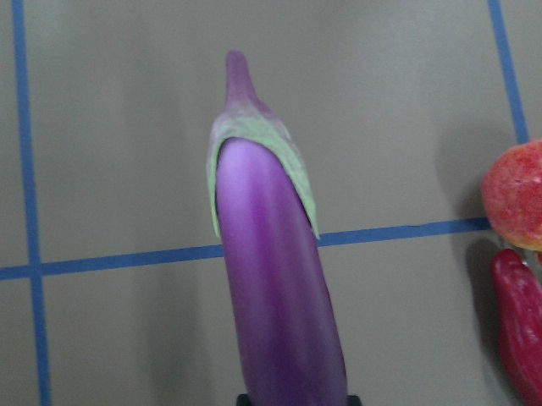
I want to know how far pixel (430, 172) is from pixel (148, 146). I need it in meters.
0.229 metres
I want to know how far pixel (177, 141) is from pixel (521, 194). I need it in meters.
0.252 metres
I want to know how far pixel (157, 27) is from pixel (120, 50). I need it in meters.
0.037 metres
